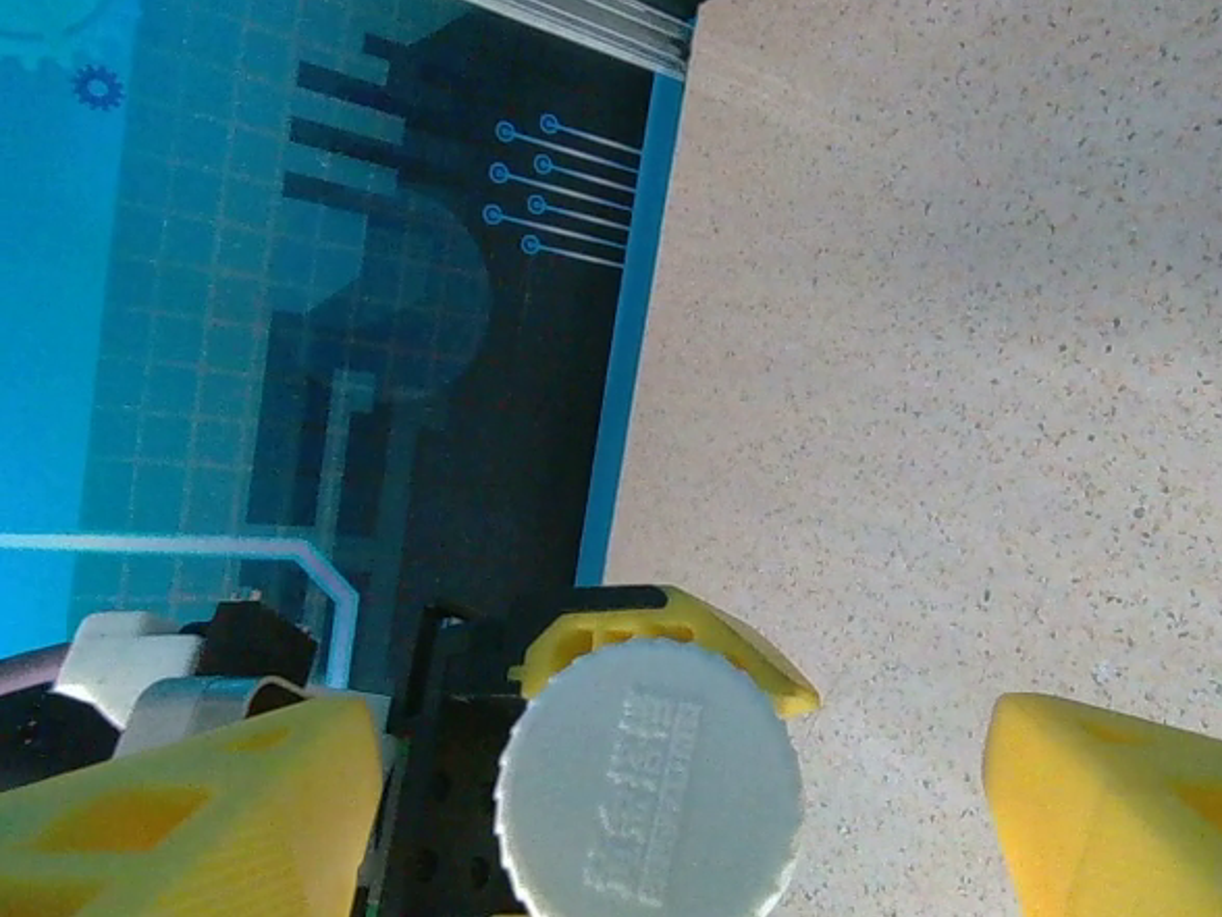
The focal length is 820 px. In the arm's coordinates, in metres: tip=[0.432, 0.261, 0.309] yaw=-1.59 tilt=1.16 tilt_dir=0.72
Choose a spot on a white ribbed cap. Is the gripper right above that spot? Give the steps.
White ribbed cap: pixel (649, 795)
Going straight down, the gripper lands: right of the picture
Gap right in the picture ≈ -0.019 m
Gap up in the picture ≈ -0.008 m
Picture right, in the arm's axes = (cos(yaw), sin(yaw)) = (cos(-1.59), sin(-1.59)) = (-0.019, -1.000)
Picture up, in the arm's axes = (-sin(yaw), cos(yaw)) = (1.000, -0.019)
Move = gap right · picture right + gap up · picture up = -0.019 · (-0.019, -1.000) + (-0.008) · (1.000, -0.019) = (-0.008, 0.019) m
Goal = tip + move = (0.432, 0.261) + (-0.008, 0.019) = (0.424, 0.280) m
Distance to move = √((-0.008)² + 0.019²) = 0.021 m
Lined up (within 0.02 m)? 0.021 ≥ 0.02, so no
